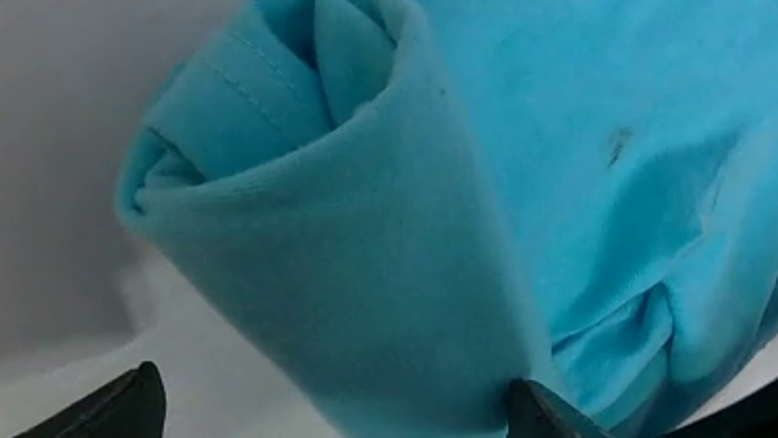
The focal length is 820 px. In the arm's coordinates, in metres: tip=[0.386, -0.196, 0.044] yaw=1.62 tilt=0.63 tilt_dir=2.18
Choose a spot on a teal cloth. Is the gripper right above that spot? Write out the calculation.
Teal cloth: at (648, 96)
Going straight down, the gripper lands at: (334, 394)
Error right in the picture ≈ 0.098 m
Error up in the picture ≈ 0.033 m
Picture right, in the arm's axes = (cos(yaw), sin(yaw)) = (cos(1.62), sin(1.62)) = (-0.049, 0.999)
Picture up, in the arm's axes = (-sin(yaw), cos(yaw)) = (-0.999, -0.049)
Move = error right * picture right + error up * picture up = 0.098 * (-0.049, 0.999) + 0.033 * (-0.999, -0.049) = (-0.038, 0.096) m
Target = tip + move = (0.386, -0.196) + (-0.038, 0.096) = (0.348, -0.100) m
Distance to move = sqrt((-0.038)^2 + 0.096^2) = 0.103 m
Lined up (within 0.02 m)? 0.103 >= 0.02, so no
